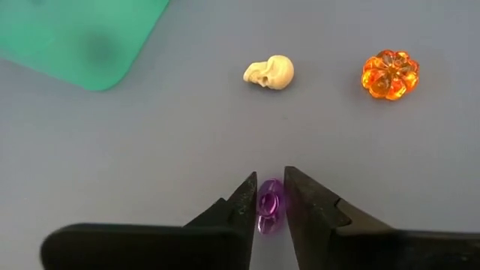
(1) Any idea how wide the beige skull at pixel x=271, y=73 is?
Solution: roughly 15 millimetres
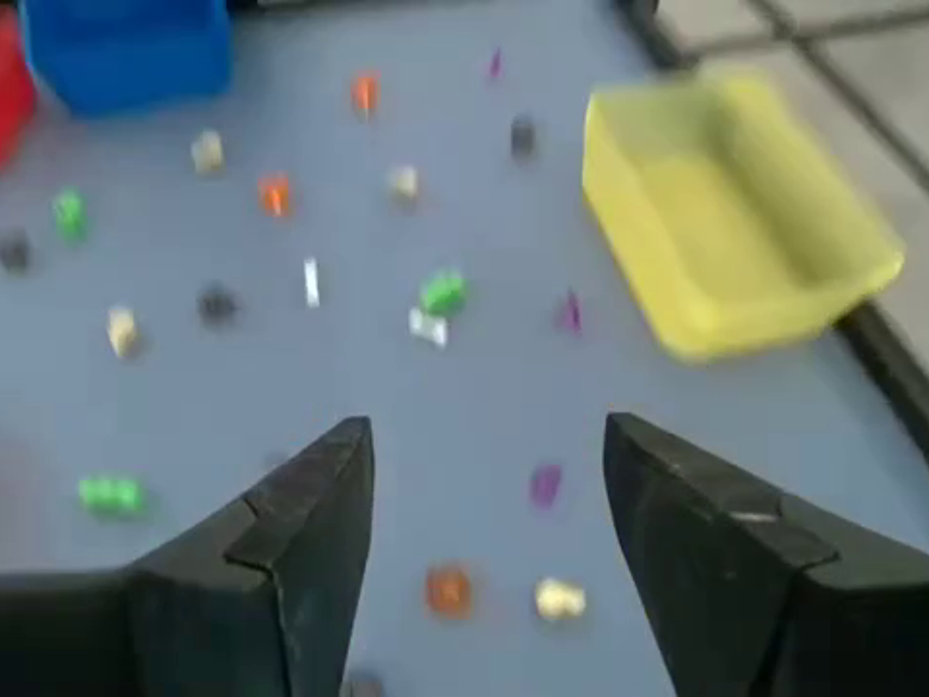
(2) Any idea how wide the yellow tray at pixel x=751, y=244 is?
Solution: roughly 143 millimetres
